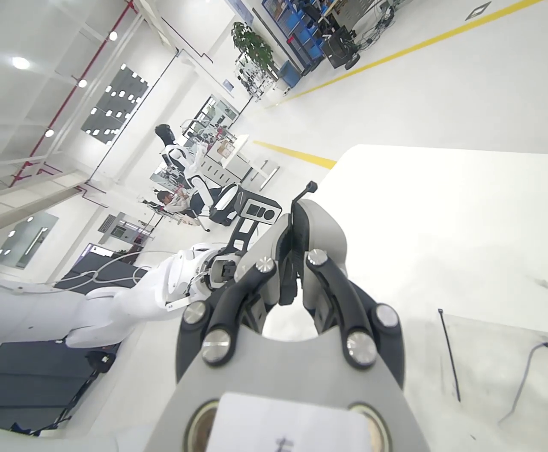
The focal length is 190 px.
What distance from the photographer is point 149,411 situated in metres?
2.004

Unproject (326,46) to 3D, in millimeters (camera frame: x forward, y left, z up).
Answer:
(3166, -604, 2738)

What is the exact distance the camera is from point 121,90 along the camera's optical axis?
16.505ft

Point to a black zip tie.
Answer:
(308, 188)

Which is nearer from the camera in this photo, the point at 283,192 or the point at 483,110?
the point at 483,110

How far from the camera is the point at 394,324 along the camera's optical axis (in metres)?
0.065

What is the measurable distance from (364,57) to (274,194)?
95.35 inches

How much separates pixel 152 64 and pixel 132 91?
925 mm

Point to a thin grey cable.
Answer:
(527, 369)

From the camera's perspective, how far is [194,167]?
259.9 centimetres

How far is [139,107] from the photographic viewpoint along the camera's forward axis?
5241 mm

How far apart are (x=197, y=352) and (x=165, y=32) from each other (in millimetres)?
7589

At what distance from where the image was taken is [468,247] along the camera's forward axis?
289 mm

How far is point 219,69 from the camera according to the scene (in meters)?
5.671

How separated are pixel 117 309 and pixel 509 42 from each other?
7.843ft

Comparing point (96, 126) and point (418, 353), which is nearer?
point (418, 353)

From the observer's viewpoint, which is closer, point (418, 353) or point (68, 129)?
point (418, 353)

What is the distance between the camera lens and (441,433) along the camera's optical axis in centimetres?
21.3

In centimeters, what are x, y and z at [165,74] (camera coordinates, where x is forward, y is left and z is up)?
(532.9, 348.5, 382.7)
